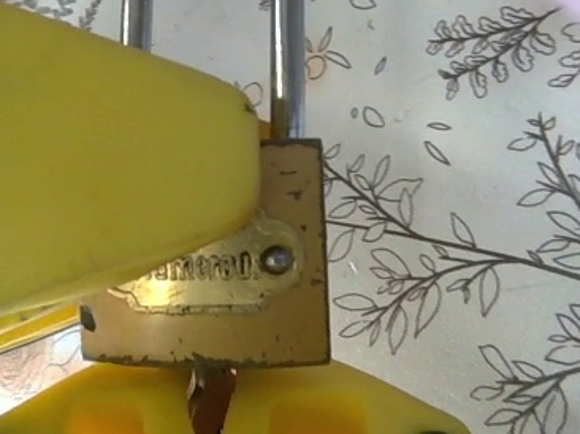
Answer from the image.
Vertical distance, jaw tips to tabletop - 0.027 m
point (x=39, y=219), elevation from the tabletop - 0.069 m
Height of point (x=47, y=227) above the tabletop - 0.068 m
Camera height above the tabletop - 0.097 m
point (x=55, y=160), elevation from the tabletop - 0.068 m
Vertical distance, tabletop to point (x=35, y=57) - 0.071 m
